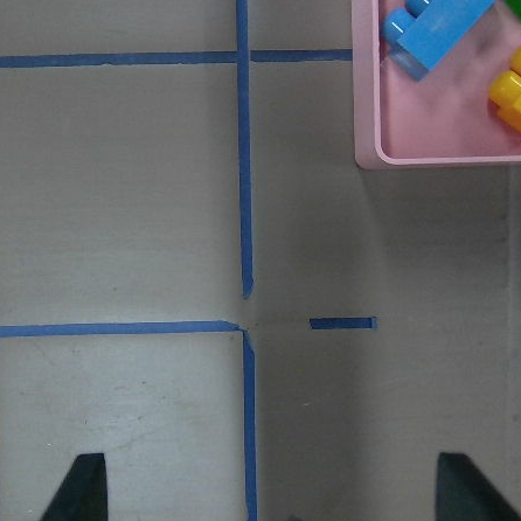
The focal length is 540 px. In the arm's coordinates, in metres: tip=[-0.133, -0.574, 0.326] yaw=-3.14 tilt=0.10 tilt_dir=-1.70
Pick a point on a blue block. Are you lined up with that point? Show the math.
Blue block: at (421, 32)
Spot straight below the gripper: (245, 325)
Error right in the image ≈ 0.147 m
Error up in the image ≈ 0.244 m
Image right, in the arm's axes = (cos(yaw), sin(yaw)) = (cos(-3.14), sin(-3.14)) = (-1.000, -0.002)
Image up, in the arm's axes = (-sin(yaw), cos(yaw)) = (0.002, -1.000)
Move = error right × image right + error up × image up = 0.147 × (-1.000, -0.002) + 0.244 × (0.002, -1.000) = (-0.147, -0.244) m
Target = tip + move = (-0.133, -0.574) + (-0.147, -0.244) = (-0.280, -0.818) m
Distance to move = √((-0.147)² + (-0.244)²) = 0.285 m
Lined up (within 0.02 m)? 0.285 ≥ 0.02, so no
